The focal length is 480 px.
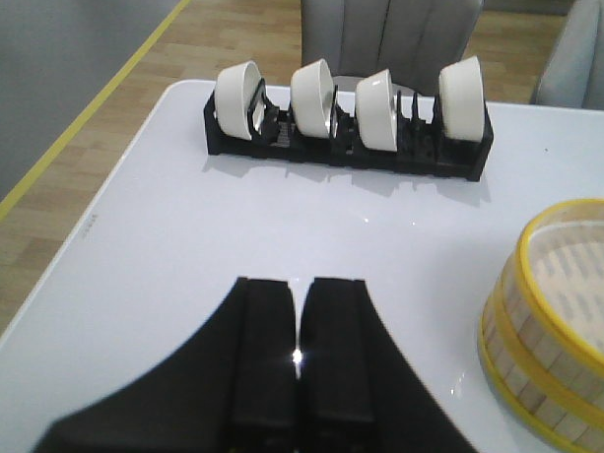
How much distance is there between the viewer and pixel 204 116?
26.72 inches

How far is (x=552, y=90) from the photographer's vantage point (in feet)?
2.914

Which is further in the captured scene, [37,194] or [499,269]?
[37,194]

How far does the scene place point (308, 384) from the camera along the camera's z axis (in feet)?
0.267

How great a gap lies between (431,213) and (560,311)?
261mm

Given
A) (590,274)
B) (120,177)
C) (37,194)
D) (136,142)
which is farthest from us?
(37,194)

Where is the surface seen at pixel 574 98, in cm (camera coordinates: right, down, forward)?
(51.8, -24.2, 91.7)

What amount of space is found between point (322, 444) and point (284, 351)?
0.019m

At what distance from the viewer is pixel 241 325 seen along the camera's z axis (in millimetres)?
96

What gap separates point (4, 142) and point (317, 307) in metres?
2.056

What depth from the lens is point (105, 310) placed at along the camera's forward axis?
1.720 feet

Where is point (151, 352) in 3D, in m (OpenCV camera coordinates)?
(-0.151, 0.125, 0.492)

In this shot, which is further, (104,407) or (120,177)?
(120,177)

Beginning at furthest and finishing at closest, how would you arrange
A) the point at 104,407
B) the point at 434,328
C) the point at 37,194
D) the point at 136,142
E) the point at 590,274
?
the point at 37,194, the point at 136,142, the point at 434,328, the point at 590,274, the point at 104,407

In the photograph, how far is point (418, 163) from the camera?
0.688m

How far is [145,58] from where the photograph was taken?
8.764 feet

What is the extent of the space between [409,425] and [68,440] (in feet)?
0.152

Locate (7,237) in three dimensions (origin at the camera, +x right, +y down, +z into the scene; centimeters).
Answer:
(-102.8, 3.9, 169.9)

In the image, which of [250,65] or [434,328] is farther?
[250,65]

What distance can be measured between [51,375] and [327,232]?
1.102ft

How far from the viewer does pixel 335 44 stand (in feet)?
4.121

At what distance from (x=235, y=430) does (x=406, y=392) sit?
0.091ft

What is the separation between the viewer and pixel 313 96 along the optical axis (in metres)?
0.658
